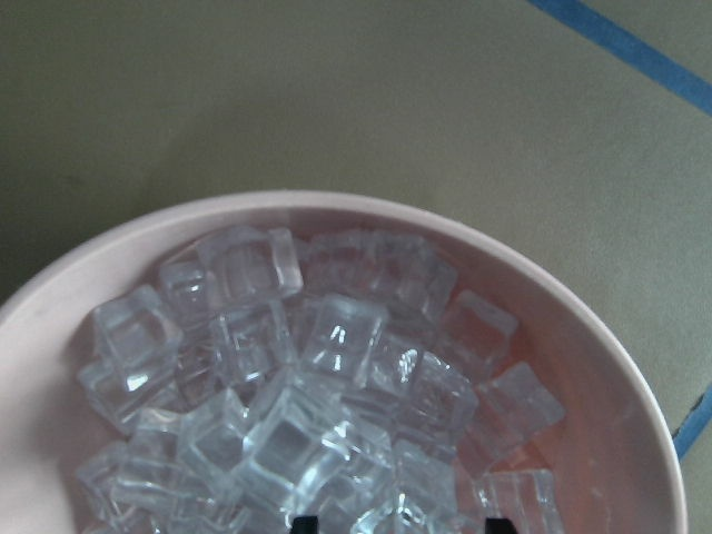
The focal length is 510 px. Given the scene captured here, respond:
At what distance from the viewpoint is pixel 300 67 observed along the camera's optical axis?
0.206 meters

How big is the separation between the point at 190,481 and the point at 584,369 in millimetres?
126

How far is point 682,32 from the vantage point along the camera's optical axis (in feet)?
0.674

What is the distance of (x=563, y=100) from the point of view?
0.210 meters

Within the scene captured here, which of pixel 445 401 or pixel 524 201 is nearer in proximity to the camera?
pixel 445 401

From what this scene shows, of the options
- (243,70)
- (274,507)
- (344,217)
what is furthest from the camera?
(243,70)

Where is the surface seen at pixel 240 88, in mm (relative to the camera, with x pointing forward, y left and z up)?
(207, 47, 71)

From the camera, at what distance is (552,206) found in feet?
0.711

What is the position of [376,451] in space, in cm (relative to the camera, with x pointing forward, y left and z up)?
(16.5, -0.6, -6.0)

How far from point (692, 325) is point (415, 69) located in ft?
0.539

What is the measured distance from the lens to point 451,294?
0.547 ft

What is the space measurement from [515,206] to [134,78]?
0.164 m

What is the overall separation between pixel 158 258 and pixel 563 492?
0.518 feet

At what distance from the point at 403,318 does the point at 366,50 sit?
0.365ft

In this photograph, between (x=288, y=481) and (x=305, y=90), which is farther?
(x=305, y=90)

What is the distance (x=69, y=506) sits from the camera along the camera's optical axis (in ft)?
0.593

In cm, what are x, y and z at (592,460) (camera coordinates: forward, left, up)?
(16.4, -7.5, -6.2)

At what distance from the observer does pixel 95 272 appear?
0.431 ft

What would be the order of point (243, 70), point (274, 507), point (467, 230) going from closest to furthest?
1. point (467, 230)
2. point (274, 507)
3. point (243, 70)

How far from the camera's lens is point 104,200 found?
214 mm

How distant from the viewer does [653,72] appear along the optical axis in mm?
208

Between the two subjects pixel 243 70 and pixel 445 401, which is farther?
pixel 243 70

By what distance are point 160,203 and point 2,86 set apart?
77mm
